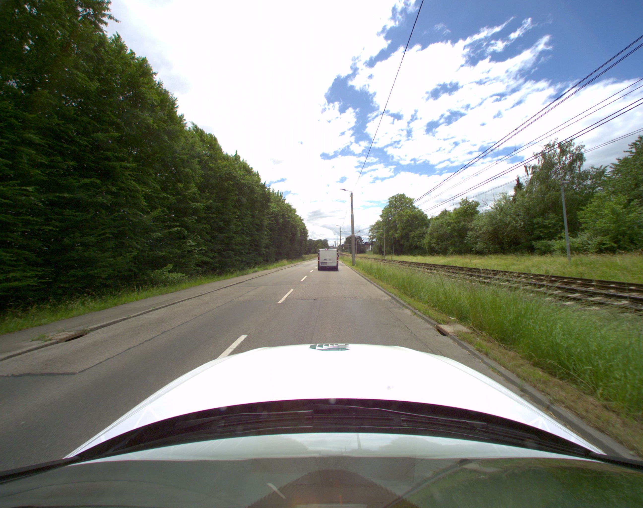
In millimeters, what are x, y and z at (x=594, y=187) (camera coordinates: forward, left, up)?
(26536, -29599, 7031)

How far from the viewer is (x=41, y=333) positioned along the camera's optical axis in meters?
5.17

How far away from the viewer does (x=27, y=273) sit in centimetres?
739

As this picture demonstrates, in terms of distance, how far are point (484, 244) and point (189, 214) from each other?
38380mm

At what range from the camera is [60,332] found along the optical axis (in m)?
5.12

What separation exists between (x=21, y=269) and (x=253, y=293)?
277 inches

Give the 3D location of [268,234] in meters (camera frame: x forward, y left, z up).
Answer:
(36.75, 8.83, 2.79)

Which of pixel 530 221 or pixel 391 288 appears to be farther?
pixel 530 221

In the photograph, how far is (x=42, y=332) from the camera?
528 centimetres

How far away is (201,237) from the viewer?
1781cm

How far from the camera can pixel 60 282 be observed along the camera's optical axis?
8.66m

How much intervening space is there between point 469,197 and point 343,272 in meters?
33.7

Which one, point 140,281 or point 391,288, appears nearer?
point 391,288

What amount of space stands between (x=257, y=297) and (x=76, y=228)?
7.99 m

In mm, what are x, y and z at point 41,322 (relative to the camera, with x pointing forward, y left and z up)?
(6143, 7267, -1753)

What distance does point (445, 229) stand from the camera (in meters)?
45.2

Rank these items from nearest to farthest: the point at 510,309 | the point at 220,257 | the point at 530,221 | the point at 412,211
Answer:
the point at 510,309 < the point at 220,257 < the point at 530,221 < the point at 412,211

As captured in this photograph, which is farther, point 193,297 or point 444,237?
point 444,237

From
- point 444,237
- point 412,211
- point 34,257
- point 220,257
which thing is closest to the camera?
point 34,257

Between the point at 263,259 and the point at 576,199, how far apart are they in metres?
37.0

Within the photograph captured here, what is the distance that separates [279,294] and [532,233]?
115 ft

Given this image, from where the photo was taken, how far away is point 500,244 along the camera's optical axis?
116 feet

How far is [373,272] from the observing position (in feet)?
51.4
